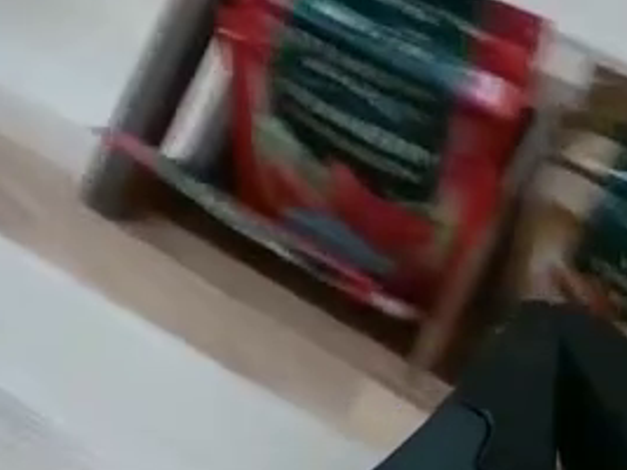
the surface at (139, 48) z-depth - 10.0 inches
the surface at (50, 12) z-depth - 10.5 inches
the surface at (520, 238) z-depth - 6.0 inches
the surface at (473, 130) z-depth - 5.8 inches
